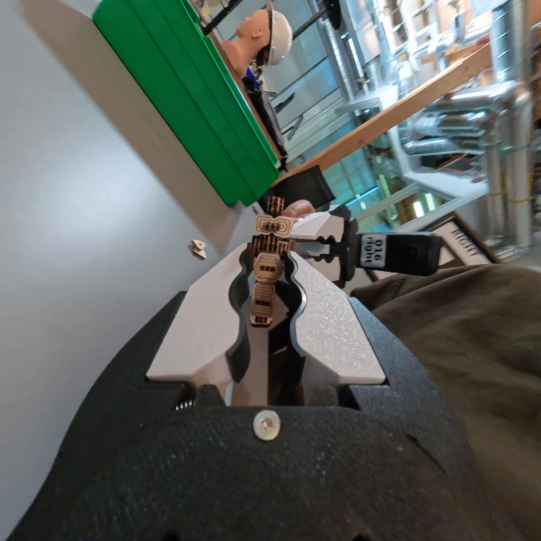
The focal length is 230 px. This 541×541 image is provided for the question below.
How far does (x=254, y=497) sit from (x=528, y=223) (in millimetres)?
3351

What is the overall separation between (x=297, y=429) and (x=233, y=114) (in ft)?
1.180

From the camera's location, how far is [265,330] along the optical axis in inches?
11.40

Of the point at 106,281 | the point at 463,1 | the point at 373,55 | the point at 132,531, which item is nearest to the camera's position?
the point at 132,531

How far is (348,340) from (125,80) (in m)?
0.381

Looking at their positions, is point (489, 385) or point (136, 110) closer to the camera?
point (489, 385)

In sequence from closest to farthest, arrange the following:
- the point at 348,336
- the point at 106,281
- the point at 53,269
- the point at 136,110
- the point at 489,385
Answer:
the point at 348,336
the point at 53,269
the point at 106,281
the point at 489,385
the point at 136,110

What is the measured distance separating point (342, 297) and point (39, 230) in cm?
15.4

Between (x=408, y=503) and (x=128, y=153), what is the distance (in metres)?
0.278

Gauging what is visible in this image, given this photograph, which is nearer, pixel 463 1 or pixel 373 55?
pixel 463 1

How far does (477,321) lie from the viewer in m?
0.258

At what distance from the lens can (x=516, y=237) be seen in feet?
7.699

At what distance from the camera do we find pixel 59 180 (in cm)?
13.9

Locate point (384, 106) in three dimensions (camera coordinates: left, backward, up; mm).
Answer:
(-1721, -3435, 2476)

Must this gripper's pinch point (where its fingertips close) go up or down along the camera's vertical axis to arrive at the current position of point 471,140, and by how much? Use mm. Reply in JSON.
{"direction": "up", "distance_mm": 1478}

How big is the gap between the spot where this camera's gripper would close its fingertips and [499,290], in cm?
30.7

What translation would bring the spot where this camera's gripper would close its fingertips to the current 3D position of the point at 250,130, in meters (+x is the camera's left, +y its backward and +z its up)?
(0.028, -0.162, 0.180)

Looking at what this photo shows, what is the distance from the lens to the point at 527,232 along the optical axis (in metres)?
2.259

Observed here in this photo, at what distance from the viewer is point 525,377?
0.206 meters

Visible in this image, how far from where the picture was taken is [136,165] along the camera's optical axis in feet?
0.707

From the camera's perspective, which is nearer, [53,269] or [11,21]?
[53,269]

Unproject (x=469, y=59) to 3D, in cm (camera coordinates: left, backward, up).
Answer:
(-185.7, -212.0, 196.7)

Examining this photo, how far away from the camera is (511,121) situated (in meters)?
1.800

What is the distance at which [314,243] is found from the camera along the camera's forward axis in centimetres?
24.2

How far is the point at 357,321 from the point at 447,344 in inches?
9.85

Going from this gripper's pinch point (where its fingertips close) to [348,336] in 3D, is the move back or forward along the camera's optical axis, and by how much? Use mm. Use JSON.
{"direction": "back", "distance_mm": 77}

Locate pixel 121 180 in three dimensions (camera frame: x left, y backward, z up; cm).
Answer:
(12.4, -18.8, 7.5)
